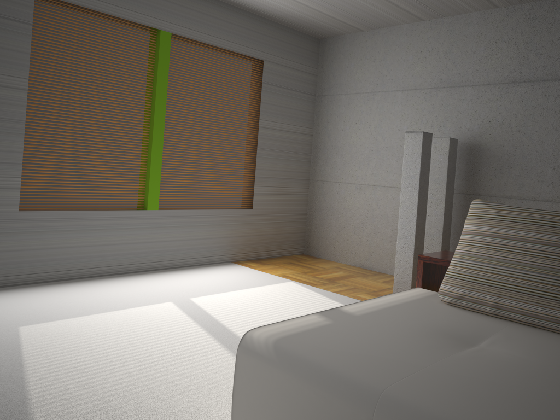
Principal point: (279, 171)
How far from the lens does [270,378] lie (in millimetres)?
1871

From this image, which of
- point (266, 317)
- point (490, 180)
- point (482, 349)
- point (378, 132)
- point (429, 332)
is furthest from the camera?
point (378, 132)

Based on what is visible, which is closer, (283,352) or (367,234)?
(283,352)

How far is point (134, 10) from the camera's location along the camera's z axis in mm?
4937

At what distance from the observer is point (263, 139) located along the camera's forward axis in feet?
20.8

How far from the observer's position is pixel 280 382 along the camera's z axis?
183 cm

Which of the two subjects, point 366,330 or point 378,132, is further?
point 378,132

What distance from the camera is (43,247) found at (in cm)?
443

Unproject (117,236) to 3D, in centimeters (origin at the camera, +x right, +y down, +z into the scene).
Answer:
(-166, 67, 494)

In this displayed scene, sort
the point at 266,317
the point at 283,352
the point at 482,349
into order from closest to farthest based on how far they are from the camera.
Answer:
the point at 283,352 → the point at 482,349 → the point at 266,317

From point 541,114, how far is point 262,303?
3376 mm

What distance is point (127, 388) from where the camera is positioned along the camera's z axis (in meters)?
2.54

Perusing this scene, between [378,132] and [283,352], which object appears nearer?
[283,352]

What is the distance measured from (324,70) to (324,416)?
18.9ft

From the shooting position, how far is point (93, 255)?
15.6ft

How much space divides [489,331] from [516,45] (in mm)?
3822

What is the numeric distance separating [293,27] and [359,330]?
5.14 m

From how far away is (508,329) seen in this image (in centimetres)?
234

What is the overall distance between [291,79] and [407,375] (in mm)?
5335

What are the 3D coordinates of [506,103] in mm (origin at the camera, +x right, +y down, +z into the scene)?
(2417, -729, 5166)

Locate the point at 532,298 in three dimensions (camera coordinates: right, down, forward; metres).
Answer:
(1.26, 0.63, 2.40)

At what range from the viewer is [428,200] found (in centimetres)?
535

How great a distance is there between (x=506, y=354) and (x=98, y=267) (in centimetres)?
394
